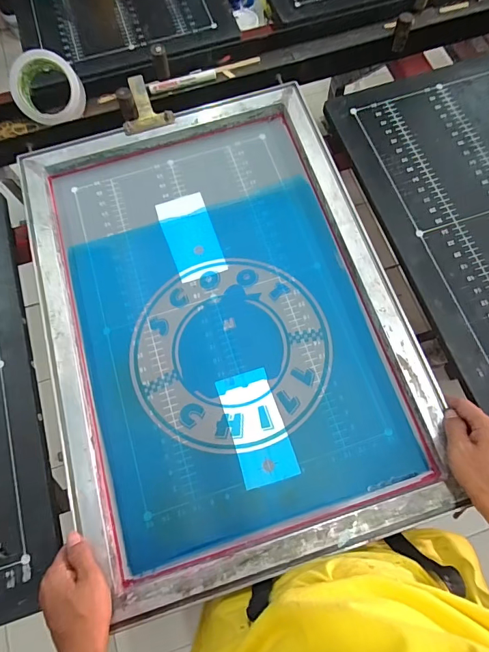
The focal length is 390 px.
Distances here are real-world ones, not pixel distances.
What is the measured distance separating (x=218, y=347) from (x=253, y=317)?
0.07 metres

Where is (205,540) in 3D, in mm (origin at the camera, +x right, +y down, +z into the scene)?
(-47, 257, 469)

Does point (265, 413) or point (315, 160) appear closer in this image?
point (265, 413)

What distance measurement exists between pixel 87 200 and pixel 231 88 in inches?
12.24

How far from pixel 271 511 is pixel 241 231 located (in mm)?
395

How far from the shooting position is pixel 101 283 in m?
0.58

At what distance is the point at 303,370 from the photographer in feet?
1.74

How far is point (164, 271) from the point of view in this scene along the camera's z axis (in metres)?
0.58

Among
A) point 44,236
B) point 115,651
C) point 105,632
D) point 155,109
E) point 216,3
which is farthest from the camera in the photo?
point 115,651

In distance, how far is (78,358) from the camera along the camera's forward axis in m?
0.53

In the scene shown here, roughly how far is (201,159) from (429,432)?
0.53m

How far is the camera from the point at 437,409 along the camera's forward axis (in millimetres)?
482

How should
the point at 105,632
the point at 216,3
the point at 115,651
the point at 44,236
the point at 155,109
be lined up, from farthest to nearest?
the point at 115,651 > the point at 216,3 > the point at 155,109 > the point at 44,236 > the point at 105,632

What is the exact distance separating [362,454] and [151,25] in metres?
0.85

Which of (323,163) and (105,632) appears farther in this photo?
(323,163)

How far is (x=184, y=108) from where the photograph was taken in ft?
2.11

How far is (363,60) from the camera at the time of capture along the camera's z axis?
0.70 m

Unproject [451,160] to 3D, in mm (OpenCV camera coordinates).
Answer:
(342, -272, 645)

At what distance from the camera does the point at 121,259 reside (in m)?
0.59

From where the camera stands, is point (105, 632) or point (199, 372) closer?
point (105, 632)

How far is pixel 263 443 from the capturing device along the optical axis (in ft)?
1.64

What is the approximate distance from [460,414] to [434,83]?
58.5cm

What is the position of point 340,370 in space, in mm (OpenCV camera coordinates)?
(130, 60, 528)
